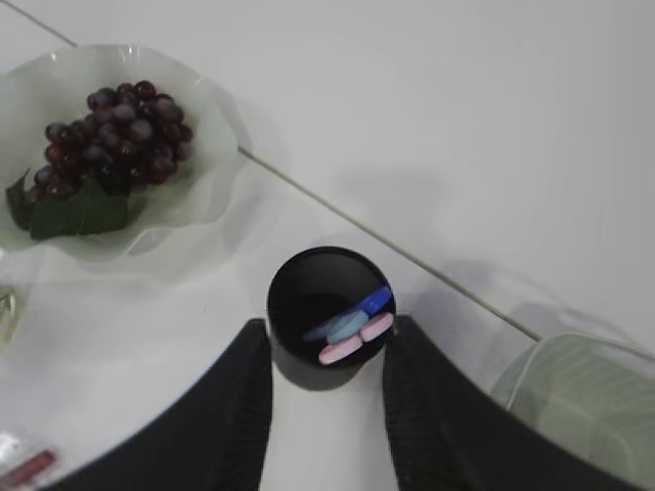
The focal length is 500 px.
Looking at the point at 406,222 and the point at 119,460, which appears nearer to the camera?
the point at 119,460

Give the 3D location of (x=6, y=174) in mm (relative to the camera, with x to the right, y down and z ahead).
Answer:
(-271, -43, 425)

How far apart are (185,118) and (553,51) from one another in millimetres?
417

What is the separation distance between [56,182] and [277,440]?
0.830ft

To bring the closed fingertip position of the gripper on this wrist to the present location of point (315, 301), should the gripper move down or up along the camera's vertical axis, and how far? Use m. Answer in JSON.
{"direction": "down", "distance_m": 0.036}

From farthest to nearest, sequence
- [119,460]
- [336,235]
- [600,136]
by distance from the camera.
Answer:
[600,136]
[336,235]
[119,460]

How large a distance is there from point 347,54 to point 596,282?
34.0 centimetres

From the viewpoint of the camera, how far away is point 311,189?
0.474m

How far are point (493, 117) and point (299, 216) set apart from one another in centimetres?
23.8

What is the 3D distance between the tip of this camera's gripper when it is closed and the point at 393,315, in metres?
0.203

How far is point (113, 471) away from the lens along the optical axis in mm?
63

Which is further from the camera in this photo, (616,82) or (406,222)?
(616,82)

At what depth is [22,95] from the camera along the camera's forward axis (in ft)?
1.449

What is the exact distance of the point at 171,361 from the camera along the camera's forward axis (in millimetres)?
394

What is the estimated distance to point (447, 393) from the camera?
84 mm

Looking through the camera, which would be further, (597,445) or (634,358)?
(597,445)

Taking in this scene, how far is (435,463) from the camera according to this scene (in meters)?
0.077

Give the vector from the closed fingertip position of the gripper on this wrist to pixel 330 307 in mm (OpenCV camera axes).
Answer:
(1, 41, 292)

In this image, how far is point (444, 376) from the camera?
0.294ft

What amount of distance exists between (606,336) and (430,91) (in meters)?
0.291

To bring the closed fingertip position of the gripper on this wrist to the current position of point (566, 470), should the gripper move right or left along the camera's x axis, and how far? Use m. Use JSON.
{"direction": "right", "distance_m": 0.031}

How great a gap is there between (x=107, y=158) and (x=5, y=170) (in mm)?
105

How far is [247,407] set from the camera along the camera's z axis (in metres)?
0.087

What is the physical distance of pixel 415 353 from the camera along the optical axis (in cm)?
9.8

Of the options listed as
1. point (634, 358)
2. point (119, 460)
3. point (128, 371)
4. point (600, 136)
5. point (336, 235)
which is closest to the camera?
point (119, 460)

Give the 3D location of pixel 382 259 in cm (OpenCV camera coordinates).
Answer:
(4.7, 3.0, 44.8)

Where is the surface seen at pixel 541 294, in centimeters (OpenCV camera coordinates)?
(18.8, 6.0, 44.7)
